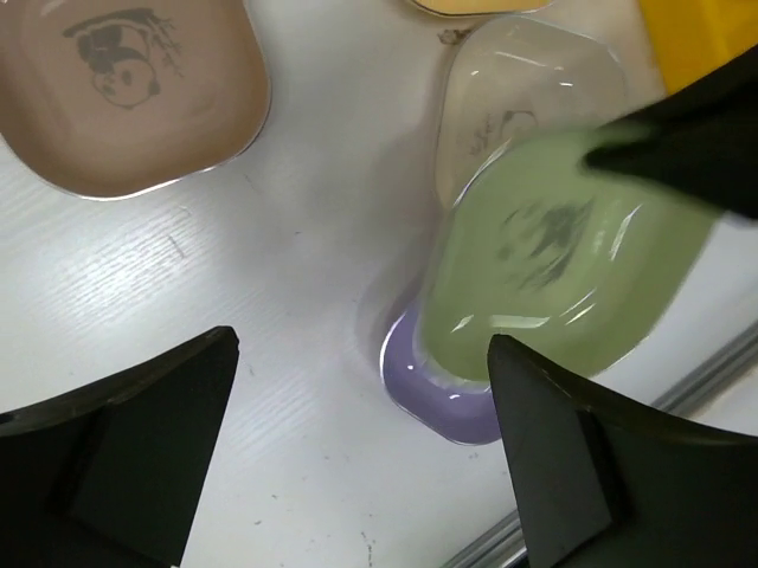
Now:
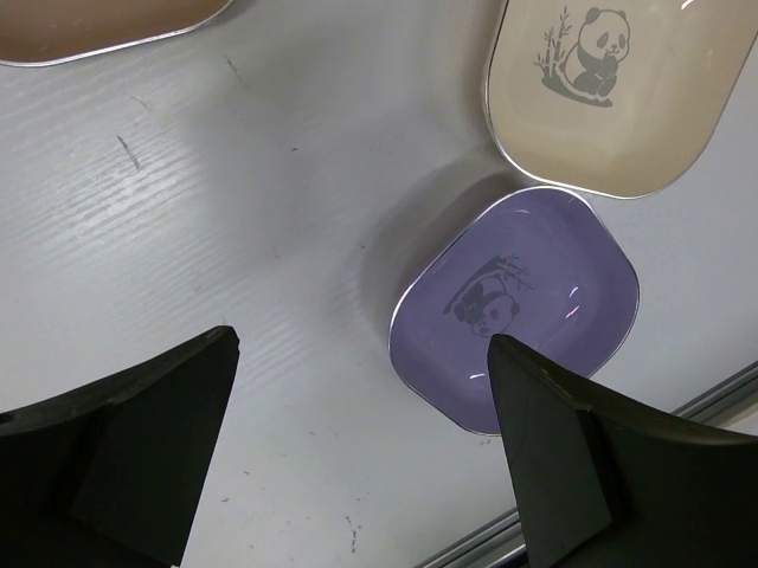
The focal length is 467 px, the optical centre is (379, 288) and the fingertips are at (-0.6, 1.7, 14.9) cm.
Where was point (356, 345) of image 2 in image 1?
[356, 380]
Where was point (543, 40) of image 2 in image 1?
[474, 137]
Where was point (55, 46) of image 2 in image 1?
[128, 185]
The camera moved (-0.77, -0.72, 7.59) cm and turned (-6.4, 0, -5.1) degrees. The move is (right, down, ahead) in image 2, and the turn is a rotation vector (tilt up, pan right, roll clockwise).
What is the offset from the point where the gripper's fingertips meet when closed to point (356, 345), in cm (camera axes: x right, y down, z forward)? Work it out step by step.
In image 1: (356, 380)
Lens distortion: small
With the camera's turn undone = (356, 380) rotated by (6.4, 0, 5.1) degrees = (351, 324)
Shift in y = 324 − 345 = -21 px
Pixels from centre = 324 − 288 = 36 px
Depth = (focal length × move down − pixels from centre × move ahead) ÷ shift = (467 × (-0.72) − 36 × 7.59) ÷ (-21) = (-336.24 − 273.24) ÷ (-21) = -609.48 ÷ (-21) = 29.0 cm
Right of the camera = (x − centre x) × depth ÷ focal length = (356 − 379) × 29.0 ÷ 467 = -1.4 cm
Down from the camera = (y − centre y) × depth ÷ focal length = (345 − 288) × 29.0 ÷ 467 = 3.5 cm
Offset = (right, down, depth) − fingertips = (-1.4, 3.5, 29.0) − (-0.6, 1.7, 14.9) = (-0.8, 1.8, 14.1) cm
Would closing now pinch that exact spot? no
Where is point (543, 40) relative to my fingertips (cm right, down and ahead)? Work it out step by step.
In image 1: (474, 137)
Lens distortion: small
With the camera's turn undone = (474, 137) rotated by (6.4, 0, 5.1) degrees = (494, 87)
Shift in x = 494 − 543 = -49 px
Pixels from centre = 494 − 379 = 115 px
Depth = (focal length × move right − pixels from centre × move ahead) ÷ shift = (467 × (-0.77) − 115 × 7.59) ÷ (-49) = (-359.59 − 872.85) ÷ (-49) = -1232.44 ÷ (-49) = 25.2 cm
Right of the camera ≈ 8.9 cm
Down from the camera ≈ -13.6 cm
Offset = (right, down, depth) − fingertips = (8.9, -13.6, 25.2) − (-0.6, 1.7, 14.9) = (9.5, -15.3, 10.3) cm
Would closing now pinch that exact spot? no
